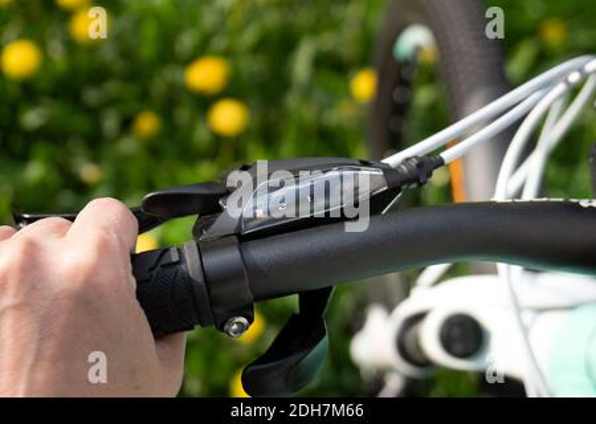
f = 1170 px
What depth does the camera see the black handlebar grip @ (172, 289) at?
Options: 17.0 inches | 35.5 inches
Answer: 17.0 inches
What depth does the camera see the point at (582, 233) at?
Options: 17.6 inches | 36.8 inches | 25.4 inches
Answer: 17.6 inches
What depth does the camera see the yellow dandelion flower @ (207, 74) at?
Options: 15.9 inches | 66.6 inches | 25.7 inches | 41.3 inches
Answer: 41.3 inches
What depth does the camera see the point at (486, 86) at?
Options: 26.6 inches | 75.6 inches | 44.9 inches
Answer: 26.6 inches
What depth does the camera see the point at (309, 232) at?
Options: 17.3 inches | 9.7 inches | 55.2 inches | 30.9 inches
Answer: 17.3 inches
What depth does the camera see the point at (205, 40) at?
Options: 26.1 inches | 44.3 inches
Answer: 44.3 inches
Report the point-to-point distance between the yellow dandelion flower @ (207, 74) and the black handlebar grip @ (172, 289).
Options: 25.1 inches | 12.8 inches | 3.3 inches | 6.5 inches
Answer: 25.1 inches
